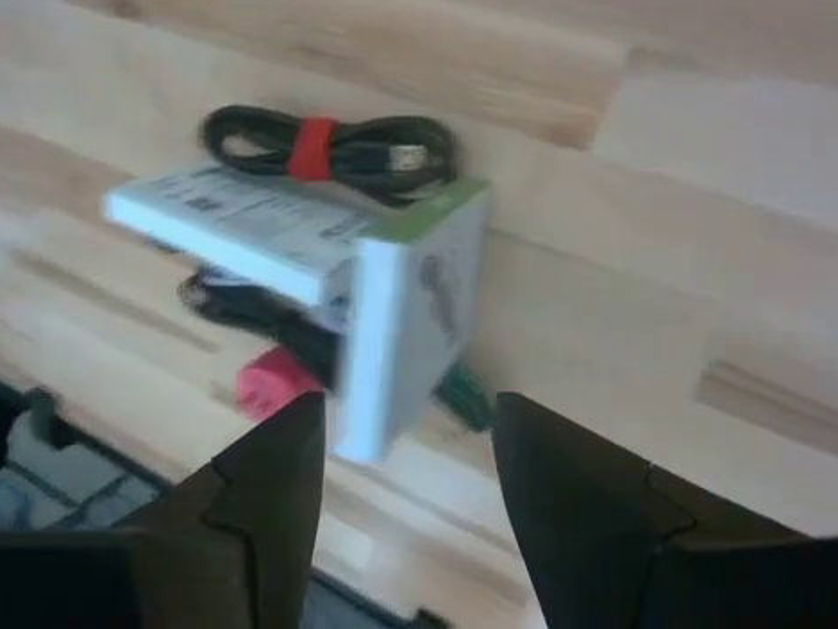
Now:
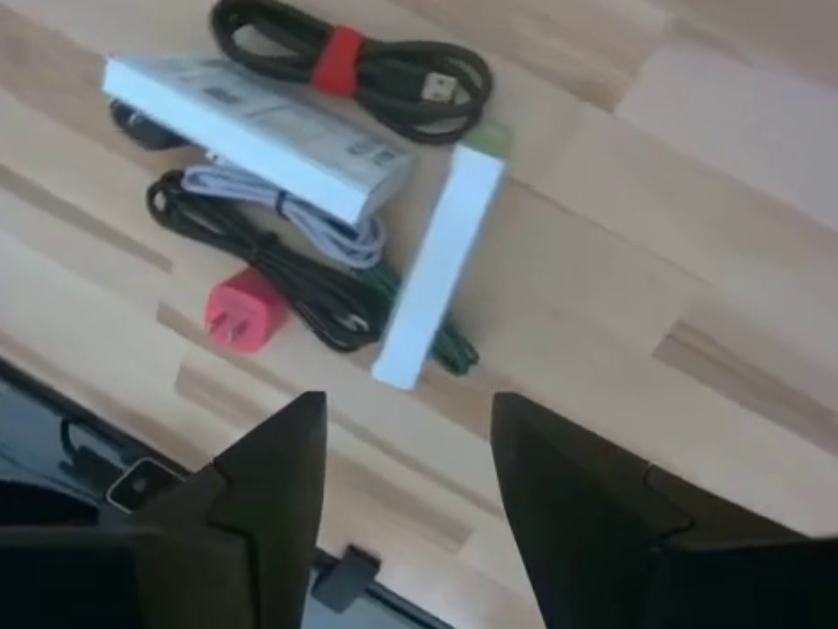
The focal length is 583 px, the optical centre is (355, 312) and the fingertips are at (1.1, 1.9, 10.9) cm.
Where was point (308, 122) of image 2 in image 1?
[283, 213]
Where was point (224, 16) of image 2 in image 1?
[212, 129]
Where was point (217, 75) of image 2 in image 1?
[204, 184]
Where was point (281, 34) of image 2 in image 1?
[259, 136]
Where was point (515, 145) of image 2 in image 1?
[496, 197]
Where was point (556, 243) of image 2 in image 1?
[557, 290]
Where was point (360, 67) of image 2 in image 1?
[331, 151]
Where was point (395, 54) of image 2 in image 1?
[361, 134]
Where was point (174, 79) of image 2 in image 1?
[161, 198]
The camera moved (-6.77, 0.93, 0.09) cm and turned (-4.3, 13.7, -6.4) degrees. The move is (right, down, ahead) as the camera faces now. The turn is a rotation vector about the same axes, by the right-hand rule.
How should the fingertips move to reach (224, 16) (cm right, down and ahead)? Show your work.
In image 1: (212, 129)
Lens distortion: small
With the camera's turn undone = (212, 129) rotated by (4.3, -13.7, 6.4) degrees = (73, 35)
Parallax in x = 73 - 224 = -151 px
Pixels from centre = 73 - 355 = -282 px
Depth = (focal length * move right - pixels from centre * move ahead) / parallax = (583 * (-6.77) - (-282) * 0.09) / (-151) = (-3946.91 - (-25.38)) / (-151) = -3921.53 / (-151) = 26.0 cm
Right of the camera = (x - centre x) * depth / focal length = (224 - 355) * 26.0 / 583 = -5.8 cm
Down from the camera = (y - centre y) * depth / focal length = (16 - 312) * 26.0 / 583 = -13.2 cm
From the fingertips = (right, down, depth) - fingertips = (-5.8, -13.2, 26.0) - (1.1, 1.9, 10.9) = (-6.9, -15.1, 15.1) cm
Between the fingers? no
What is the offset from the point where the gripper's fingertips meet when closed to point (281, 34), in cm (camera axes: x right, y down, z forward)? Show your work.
In image 1: (259, 136)
Lens distortion: small
With the camera's turn undone = (259, 136) rotated by (4.3, -13.7, 6.4) degrees = (128, 54)
Parallax in x = 128 - 281 = -153 px
Pixels from centre = 128 - 355 = -227 px
Depth = (focal length * move right - pixels from centre * move ahead) / parallax = (583 * (-6.77) - (-227) * 0.09) / (-153) = (-3946.91 - (-20.43)) / (-153) = -3926.48 / (-153) = 25.7 cm
Right of the camera = (x - centre x) * depth / focal length = (281 - 355) * 25.7 / 583 = -3.3 cm
Down from the camera = (y - centre y) * depth / focal length = (34 - 312) * 25.7 / 583 = -12.3 cm
From the fingertips = (right, down, depth) - fingertips = (-3.3, -12.3, 25.7) - (1.1, 1.9, 10.9) = (-4.4, -14.2, 14.8) cm
Between the fingers? no
